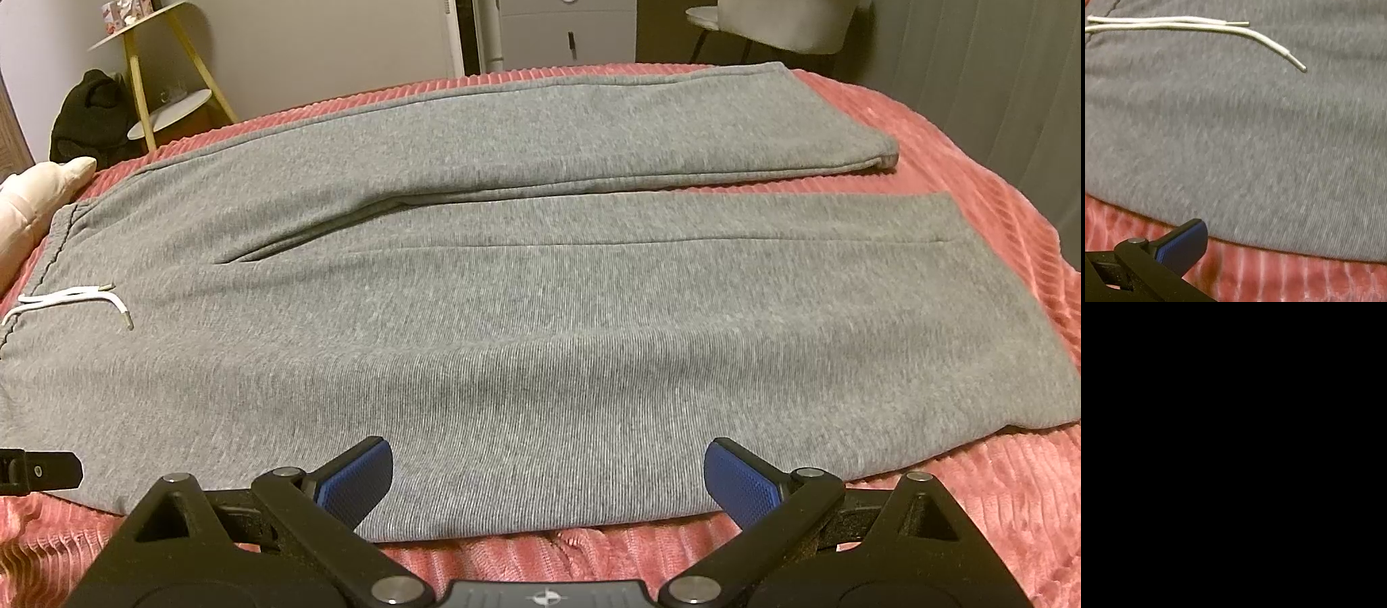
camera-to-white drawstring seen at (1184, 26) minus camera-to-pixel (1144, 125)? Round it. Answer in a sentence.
Measured from the camera, the white drawstring seen at (1184, 26) sits behind pixel (1144, 125) by 7 cm.
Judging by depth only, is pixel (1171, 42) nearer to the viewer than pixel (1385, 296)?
no
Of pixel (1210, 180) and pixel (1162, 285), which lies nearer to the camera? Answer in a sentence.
Comparing pixel (1210, 180) and pixel (1162, 285), the smaller distance from the camera belongs to pixel (1162, 285).
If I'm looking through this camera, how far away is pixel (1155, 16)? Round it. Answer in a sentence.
The range from the camera to pixel (1155, 16) is 38 cm.
